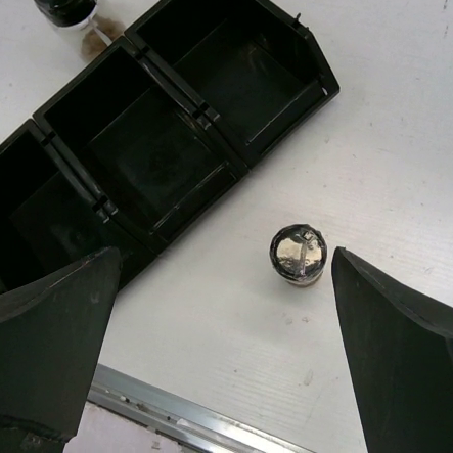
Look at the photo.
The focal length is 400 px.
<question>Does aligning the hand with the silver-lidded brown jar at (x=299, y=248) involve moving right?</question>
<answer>yes</answer>
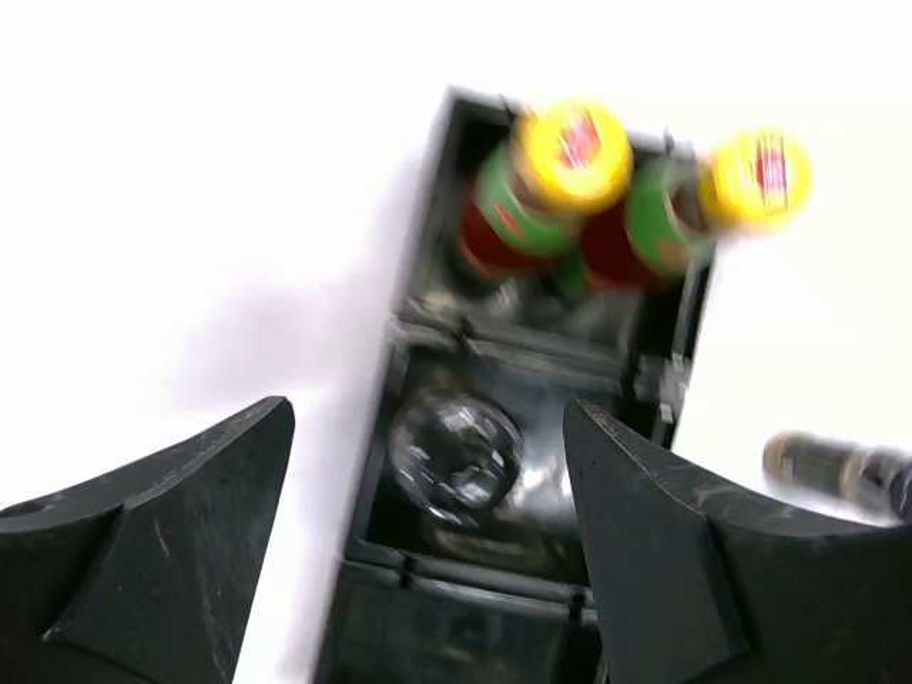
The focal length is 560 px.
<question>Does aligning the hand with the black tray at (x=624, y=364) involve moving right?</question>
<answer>yes</answer>
